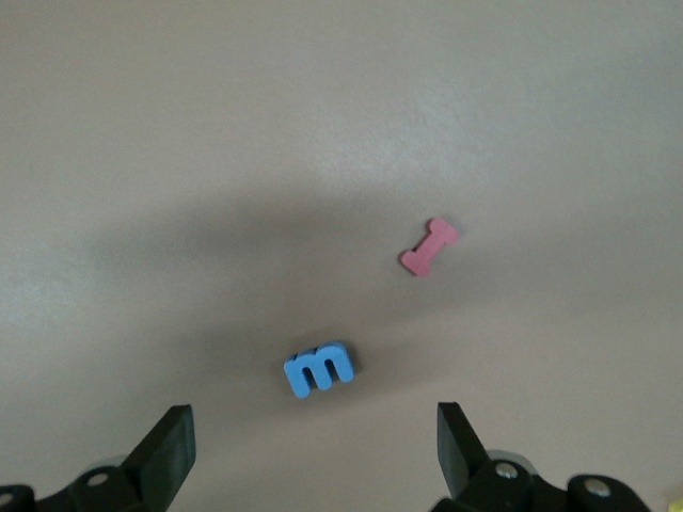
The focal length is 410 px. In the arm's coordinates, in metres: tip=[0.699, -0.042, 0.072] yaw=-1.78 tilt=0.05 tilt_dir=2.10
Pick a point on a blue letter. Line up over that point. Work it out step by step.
Blue letter: at (312, 360)
Going straight down, the gripper lands at: (327, 344)
Gap right in the picture ≈ -0.009 m
Gap up in the picture ≈ -0.009 m
Picture right, in the arm's axes = (cos(yaw), sin(yaw)) = (cos(-1.78), sin(-1.78)) = (-0.208, -0.978)
Picture up, in the arm's axes = (-sin(yaw), cos(yaw)) = (0.978, -0.208)
Move = gap right * picture right + gap up * picture up = -0.009 * (-0.208, -0.978) + (-0.009) * (0.978, -0.208) = (-0.007, 0.011) m
Target = tip + move = (0.699, -0.042) + (-0.007, 0.011) = (0.692, -0.031) m
Length of the move = sqrt((-0.007)^2 + 0.011^2) = 0.013 m
Lined up before the move (within 0.02 m)? 0.013 < 0.02, so yes
